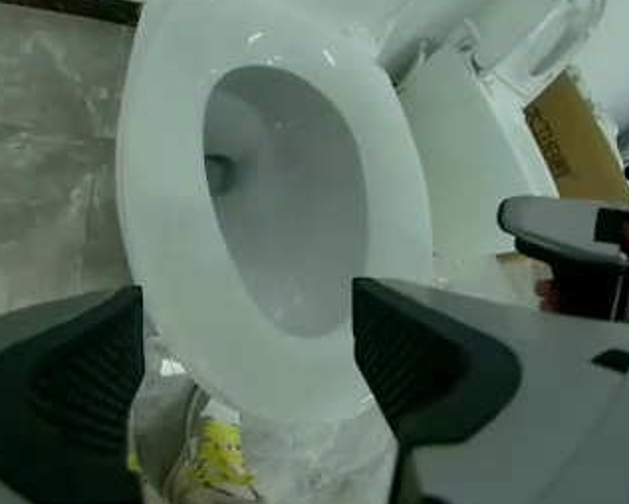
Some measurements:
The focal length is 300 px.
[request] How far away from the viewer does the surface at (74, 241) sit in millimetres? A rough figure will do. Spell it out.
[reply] Four hundred forty-nine millimetres.
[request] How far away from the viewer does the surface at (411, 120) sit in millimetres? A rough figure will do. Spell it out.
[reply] Nine hundred forty millimetres.
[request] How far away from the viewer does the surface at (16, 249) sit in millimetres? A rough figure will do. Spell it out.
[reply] Three hundred eighty-one millimetres.
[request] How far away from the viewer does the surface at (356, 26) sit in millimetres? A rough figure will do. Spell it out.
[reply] Three hundred seventy-three millimetres.
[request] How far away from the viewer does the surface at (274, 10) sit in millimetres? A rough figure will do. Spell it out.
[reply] Two hundred eighty-seven millimetres.
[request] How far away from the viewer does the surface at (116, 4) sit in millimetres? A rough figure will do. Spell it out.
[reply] Four hundred seventy-seven millimetres.
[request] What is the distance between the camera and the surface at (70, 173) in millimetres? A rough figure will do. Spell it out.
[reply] Four hundred fifty-four millimetres.
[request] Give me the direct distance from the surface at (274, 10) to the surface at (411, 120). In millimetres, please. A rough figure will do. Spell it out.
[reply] Seven hundred sixty-four millimetres.
